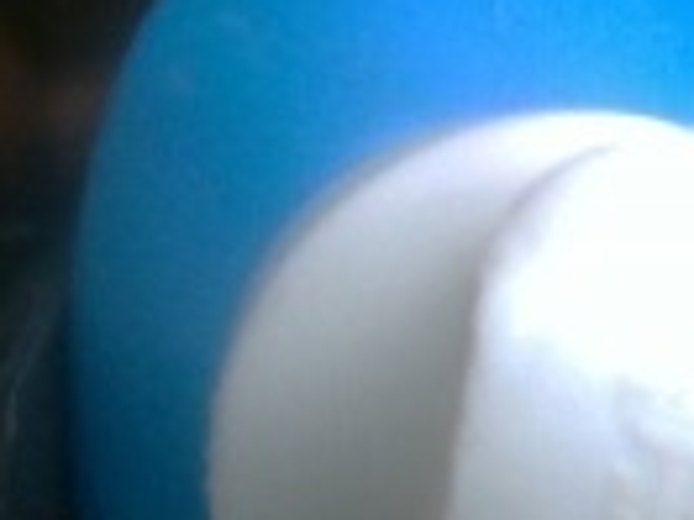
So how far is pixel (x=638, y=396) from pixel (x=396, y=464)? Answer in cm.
1.2

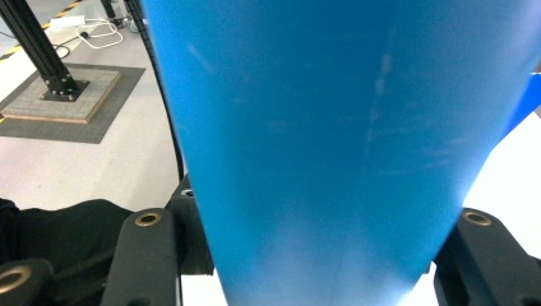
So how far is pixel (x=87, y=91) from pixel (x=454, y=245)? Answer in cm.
219.3

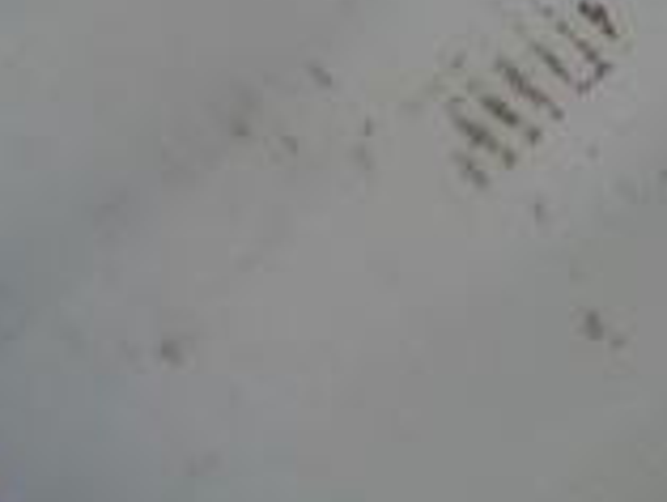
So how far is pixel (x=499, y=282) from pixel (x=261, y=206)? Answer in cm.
8.4

